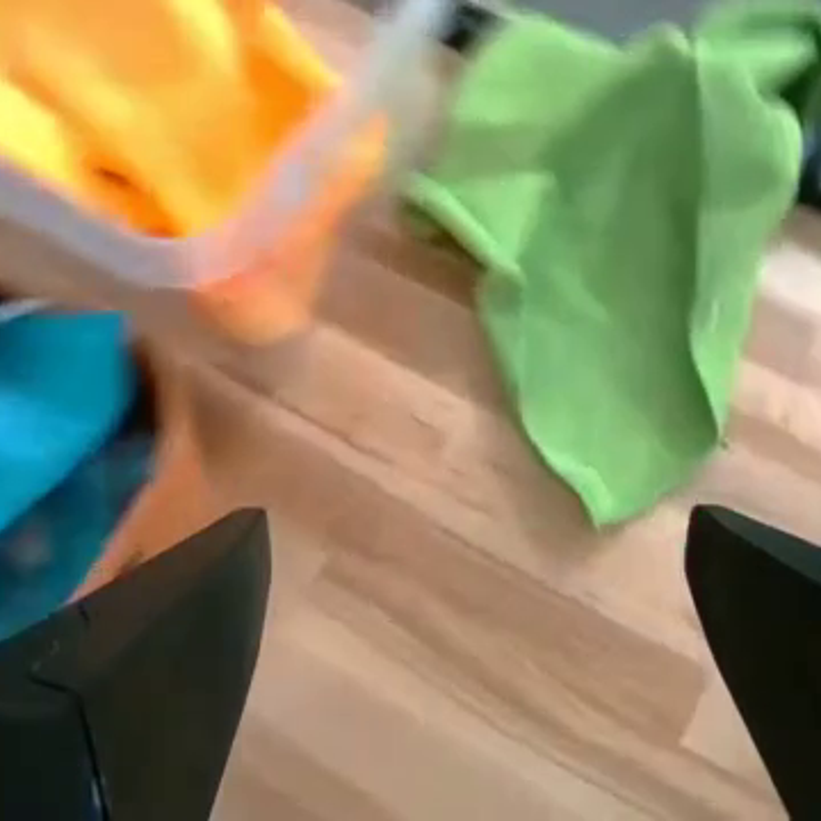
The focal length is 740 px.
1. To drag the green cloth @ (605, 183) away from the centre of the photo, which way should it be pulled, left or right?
right
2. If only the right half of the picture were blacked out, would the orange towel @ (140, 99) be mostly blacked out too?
no
